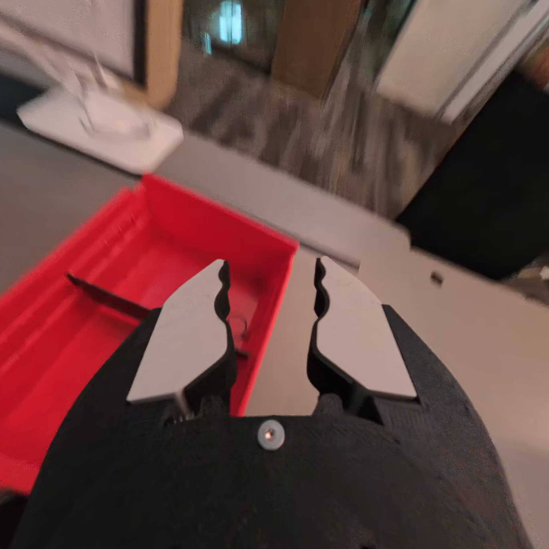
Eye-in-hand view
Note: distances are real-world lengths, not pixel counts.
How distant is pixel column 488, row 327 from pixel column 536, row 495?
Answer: 11.1 inches
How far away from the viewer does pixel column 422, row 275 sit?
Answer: 21.0 inches
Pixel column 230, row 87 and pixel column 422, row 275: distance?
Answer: 94.0 inches
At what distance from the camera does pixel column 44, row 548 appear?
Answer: 1.4 inches
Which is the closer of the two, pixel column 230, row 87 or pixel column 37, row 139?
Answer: pixel column 37, row 139
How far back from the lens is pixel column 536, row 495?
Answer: 14.1 inches
